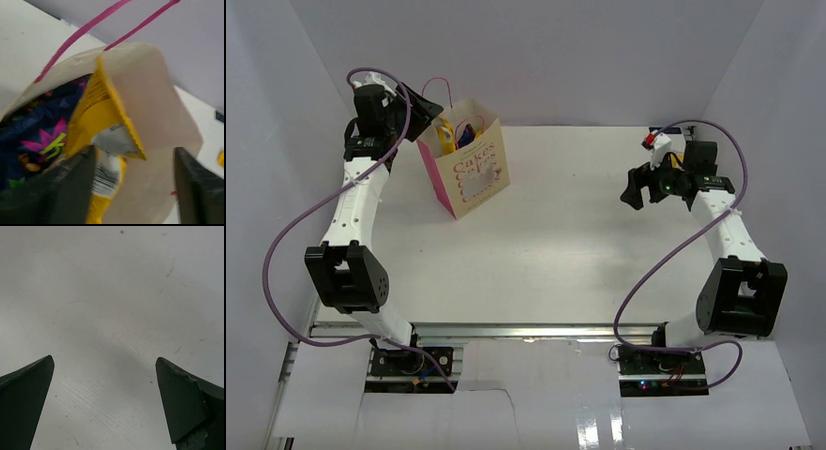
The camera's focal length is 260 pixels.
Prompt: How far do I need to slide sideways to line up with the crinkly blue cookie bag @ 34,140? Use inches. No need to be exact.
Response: left by 5

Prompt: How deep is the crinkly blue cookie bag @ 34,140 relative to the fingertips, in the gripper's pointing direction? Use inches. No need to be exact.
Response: 4

